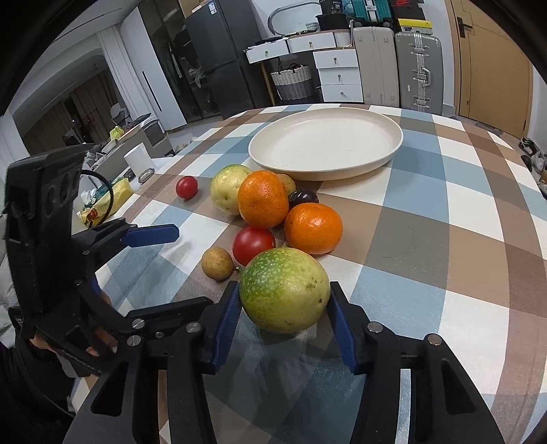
Q1. What is the distance between the camera and the round green-yellow speckled fruit seen at (285, 290)?
A1. 9.6 centimetres

